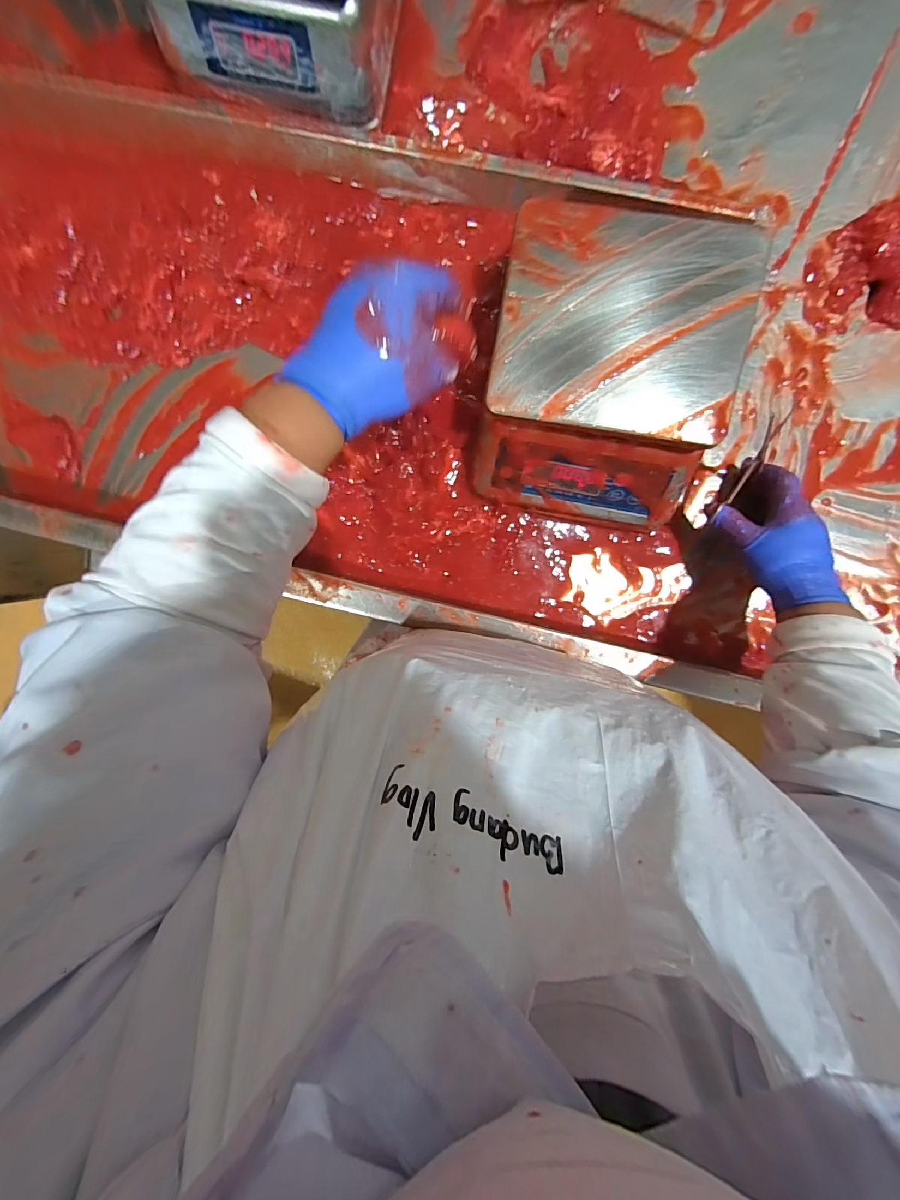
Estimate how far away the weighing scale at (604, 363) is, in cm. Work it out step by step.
Edges: (646, 210), (588, 522)
Actual size ≈ 32.9 cm
Size in the image = √((646 - 588)² + (522 - 210)²) = 317 px
Focal length ≈ 430 px
Depth = focal length × actual size / size in the image = 430 × 32.9 / 317 = 44.6 cm
